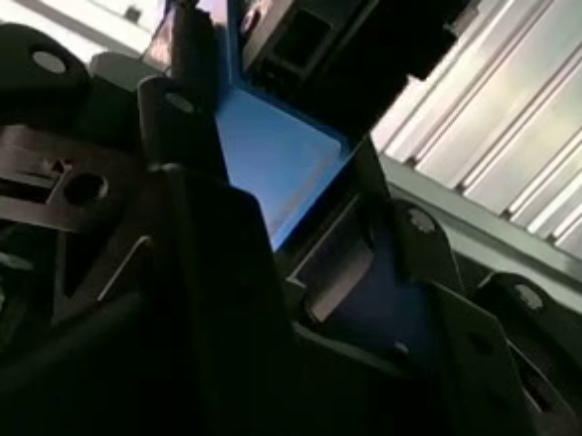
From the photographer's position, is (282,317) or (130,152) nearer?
(282,317)

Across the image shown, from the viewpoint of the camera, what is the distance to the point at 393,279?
116 mm

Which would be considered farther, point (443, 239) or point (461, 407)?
point (443, 239)

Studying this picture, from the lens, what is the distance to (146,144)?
4.04 inches

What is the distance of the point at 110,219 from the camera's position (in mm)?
109

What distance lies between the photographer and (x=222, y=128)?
0.134m

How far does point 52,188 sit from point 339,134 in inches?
2.15

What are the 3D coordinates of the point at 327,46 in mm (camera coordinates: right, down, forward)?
(6, -29, 133)

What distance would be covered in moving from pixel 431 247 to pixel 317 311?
0.068 ft

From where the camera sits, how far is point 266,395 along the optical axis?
0.244 ft

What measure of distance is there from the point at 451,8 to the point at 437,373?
0.064 meters

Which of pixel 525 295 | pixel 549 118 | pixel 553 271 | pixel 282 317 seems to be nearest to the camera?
pixel 282 317

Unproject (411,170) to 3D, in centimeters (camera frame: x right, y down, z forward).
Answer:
(7.5, -3.1, 51.1)

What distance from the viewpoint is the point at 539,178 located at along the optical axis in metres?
0.525

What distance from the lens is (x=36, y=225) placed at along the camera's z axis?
10.5 cm

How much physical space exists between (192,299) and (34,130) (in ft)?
0.119

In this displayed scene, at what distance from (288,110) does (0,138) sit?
5.2 centimetres

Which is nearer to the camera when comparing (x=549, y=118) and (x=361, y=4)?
(x=361, y=4)

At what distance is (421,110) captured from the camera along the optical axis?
0.486 m

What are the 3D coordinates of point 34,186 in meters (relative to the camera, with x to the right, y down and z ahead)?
(-0.034, -0.004, 0.103)

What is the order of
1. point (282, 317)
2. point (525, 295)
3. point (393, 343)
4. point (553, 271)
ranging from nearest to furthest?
point (282, 317) < point (393, 343) < point (525, 295) < point (553, 271)

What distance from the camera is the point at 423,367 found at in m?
0.098
